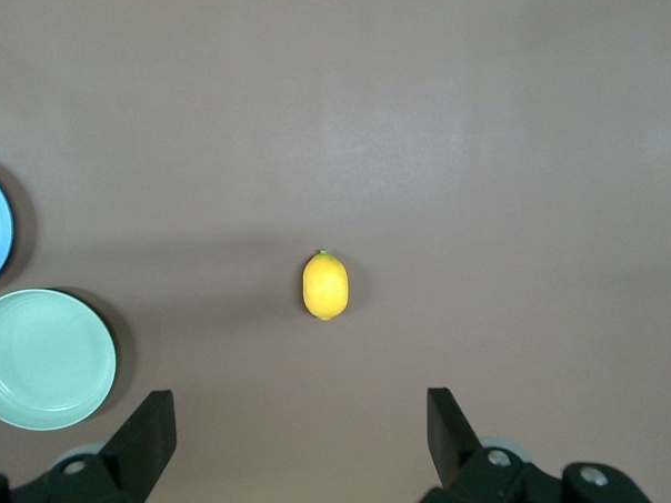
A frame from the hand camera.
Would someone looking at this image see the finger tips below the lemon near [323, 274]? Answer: yes
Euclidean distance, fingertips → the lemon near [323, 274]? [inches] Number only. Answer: 15.1
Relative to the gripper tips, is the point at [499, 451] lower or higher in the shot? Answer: lower
